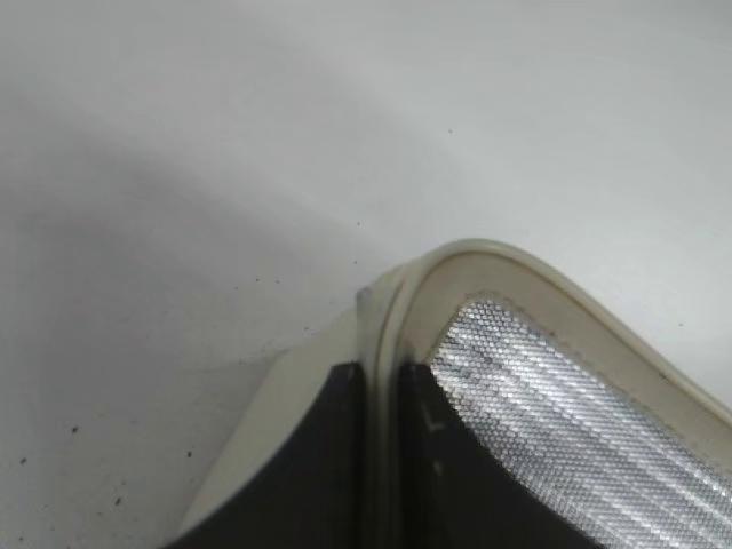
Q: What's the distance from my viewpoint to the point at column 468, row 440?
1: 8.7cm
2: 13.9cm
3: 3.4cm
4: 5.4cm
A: 1
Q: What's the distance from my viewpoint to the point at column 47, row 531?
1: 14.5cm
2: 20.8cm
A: 2
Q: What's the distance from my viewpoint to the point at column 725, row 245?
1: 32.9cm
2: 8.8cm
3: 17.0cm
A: 1
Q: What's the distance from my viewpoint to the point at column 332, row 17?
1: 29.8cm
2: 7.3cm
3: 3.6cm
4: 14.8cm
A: 1
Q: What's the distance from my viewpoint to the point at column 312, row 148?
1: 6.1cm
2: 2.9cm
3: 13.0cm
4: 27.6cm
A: 4
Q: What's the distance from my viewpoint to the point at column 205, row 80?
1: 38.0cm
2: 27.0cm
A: 2
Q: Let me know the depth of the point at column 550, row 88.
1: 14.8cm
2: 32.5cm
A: 2
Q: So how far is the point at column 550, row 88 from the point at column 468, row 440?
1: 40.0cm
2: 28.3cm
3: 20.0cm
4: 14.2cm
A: 2
